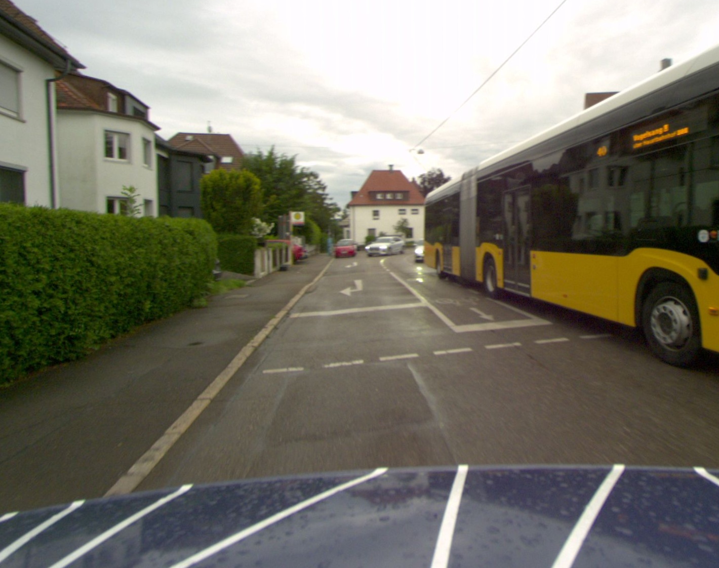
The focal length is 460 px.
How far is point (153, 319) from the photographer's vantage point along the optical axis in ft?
32.3

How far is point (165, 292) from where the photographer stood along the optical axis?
9.82 meters

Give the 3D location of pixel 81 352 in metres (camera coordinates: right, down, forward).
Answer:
(-3.57, 0.87, 7.40)

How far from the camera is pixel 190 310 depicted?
12061 mm

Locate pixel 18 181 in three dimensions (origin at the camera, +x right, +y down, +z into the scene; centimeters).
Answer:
(-922, -301, 1531)

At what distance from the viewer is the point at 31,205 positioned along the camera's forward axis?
1588 cm

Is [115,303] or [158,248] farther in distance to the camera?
[158,248]

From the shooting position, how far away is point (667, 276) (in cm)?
422

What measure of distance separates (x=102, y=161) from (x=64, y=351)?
62.4 feet

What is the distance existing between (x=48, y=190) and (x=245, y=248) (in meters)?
6.62

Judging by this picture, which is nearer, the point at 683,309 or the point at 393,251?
the point at 683,309

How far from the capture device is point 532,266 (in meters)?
7.66

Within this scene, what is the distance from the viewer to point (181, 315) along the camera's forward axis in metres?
11.7

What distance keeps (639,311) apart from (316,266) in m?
25.9

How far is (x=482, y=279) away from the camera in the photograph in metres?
11.0

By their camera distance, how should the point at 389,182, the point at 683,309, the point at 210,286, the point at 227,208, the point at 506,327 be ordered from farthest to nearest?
the point at 389,182 → the point at 227,208 → the point at 210,286 → the point at 506,327 → the point at 683,309

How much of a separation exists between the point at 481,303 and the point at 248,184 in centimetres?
1389

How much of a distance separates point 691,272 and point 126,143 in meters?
29.0

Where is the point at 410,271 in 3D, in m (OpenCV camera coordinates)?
(2.52, -0.58, 21.12)

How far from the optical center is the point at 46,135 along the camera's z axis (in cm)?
1649

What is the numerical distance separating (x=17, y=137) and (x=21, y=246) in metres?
11.3

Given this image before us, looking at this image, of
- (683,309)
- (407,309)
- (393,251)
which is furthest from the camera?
(393,251)

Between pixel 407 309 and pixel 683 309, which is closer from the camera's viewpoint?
pixel 683 309
